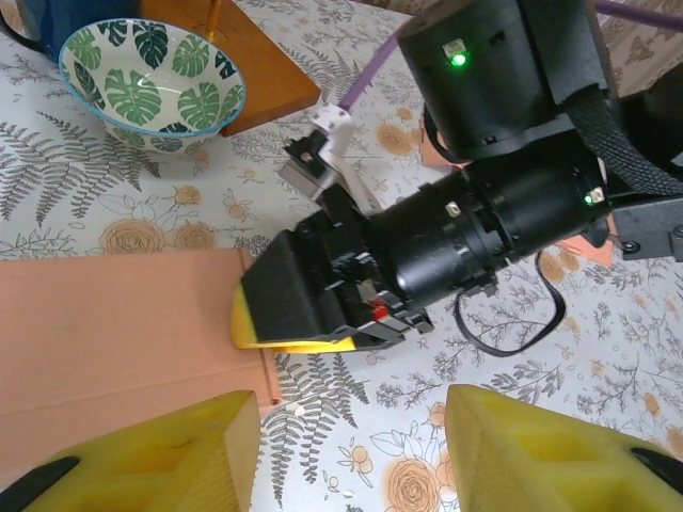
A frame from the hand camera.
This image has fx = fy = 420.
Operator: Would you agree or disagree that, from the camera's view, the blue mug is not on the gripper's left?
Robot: disagree
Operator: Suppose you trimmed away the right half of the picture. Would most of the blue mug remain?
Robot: yes
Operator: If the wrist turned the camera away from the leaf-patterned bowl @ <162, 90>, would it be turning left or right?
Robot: right
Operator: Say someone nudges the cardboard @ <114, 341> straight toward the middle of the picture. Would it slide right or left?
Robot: right
